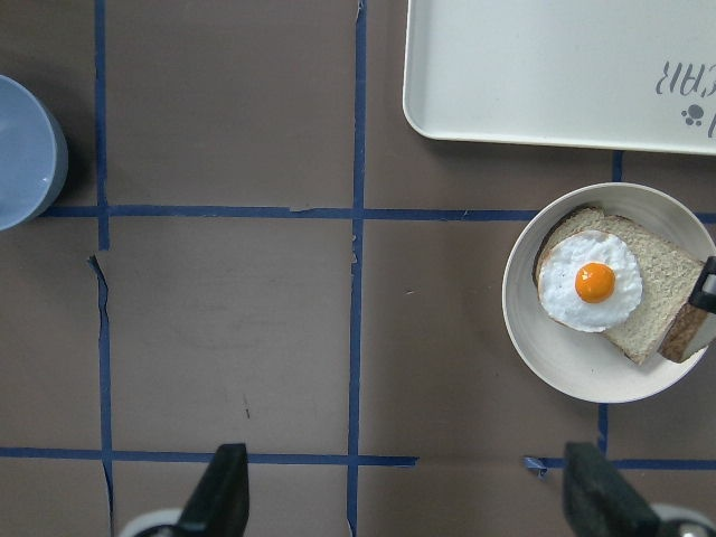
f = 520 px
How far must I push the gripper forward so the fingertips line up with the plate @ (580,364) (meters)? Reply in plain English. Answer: The remaining forward travel before the fingers are even with the plate @ (580,364) is 0.325 meters.
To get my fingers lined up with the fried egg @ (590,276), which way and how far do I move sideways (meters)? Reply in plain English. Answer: The arm's lateral step to align the jaws with the fried egg @ (590,276) is 0.186 meters to the right.
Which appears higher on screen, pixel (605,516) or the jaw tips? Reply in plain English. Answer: In the photo, the jaw tips appear higher than pixel (605,516).
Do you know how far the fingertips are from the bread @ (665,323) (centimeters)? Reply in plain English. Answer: The distance from the fingertips to the bread @ (665,323) is 40.1 centimeters.
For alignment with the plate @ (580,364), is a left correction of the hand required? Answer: no
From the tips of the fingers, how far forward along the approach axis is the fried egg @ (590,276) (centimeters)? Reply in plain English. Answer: Along the tool axis, the fried egg @ (590,276) sits beyond the tool tip by 30.0 centimeters.
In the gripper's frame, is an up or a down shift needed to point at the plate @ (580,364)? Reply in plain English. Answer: For pointing at the plate @ (580,364), the required vertical shift in the gripper frame is down.
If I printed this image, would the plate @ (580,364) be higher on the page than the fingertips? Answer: Yes.
